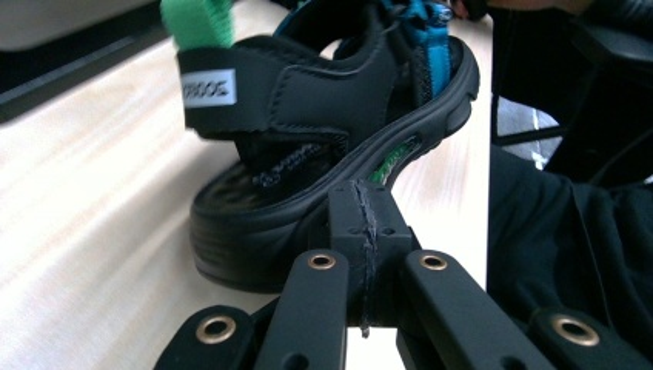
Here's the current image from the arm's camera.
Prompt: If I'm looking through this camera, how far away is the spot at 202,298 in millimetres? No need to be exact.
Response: 143

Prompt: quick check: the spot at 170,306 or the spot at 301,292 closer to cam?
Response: spot at 301,292

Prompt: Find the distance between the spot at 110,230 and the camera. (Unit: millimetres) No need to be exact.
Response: 150

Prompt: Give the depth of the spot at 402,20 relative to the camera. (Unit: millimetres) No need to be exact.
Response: 145

